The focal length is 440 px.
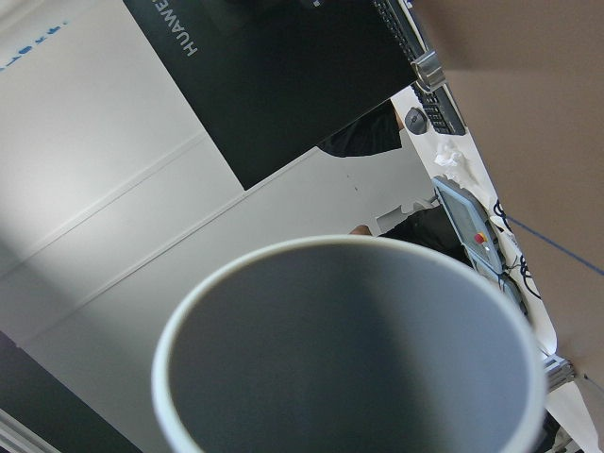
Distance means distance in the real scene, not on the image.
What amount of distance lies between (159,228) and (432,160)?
1859mm

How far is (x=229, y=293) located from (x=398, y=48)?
64.3cm

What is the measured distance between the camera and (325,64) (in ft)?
2.190

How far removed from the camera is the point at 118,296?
276.3 cm

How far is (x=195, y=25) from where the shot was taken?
663 mm

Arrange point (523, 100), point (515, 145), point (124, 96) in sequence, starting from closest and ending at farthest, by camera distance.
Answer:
1. point (523, 100)
2. point (515, 145)
3. point (124, 96)

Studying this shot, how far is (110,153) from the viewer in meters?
2.494

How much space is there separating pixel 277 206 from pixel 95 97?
46.79 inches

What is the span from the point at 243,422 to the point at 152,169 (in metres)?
2.600

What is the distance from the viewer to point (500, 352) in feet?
0.367

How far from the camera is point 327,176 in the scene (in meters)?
2.710

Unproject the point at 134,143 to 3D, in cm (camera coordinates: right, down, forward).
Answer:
(-96.6, -46.4, 249.6)

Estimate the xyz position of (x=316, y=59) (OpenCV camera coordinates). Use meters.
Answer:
(0.020, -0.253, 0.667)

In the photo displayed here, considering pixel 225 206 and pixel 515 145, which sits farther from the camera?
pixel 225 206

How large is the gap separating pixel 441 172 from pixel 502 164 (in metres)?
0.671

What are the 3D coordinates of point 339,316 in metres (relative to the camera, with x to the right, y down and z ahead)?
(0.012, 0.030, 0.141)

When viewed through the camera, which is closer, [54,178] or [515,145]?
[515,145]

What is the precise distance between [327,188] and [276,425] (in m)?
2.616

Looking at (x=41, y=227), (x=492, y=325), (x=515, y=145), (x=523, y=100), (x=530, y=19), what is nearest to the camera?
(x=492, y=325)

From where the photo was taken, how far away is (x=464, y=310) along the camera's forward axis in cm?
12.3

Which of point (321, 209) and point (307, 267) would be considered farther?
point (321, 209)

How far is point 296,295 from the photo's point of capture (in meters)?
0.135

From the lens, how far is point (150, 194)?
2.594 m
